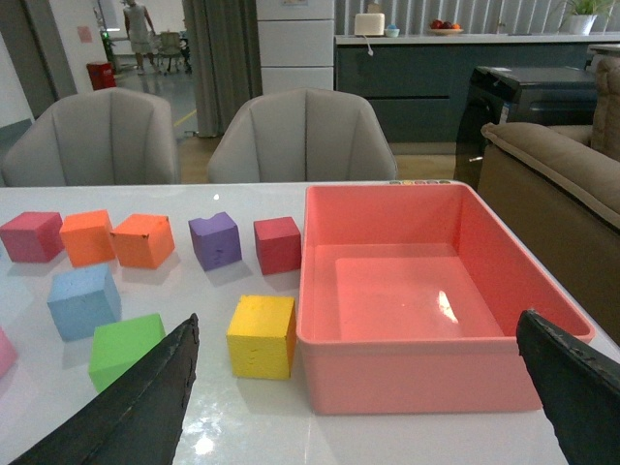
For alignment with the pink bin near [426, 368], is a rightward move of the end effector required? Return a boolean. True
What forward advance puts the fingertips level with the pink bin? 15.3 centimeters
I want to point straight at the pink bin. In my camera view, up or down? Down
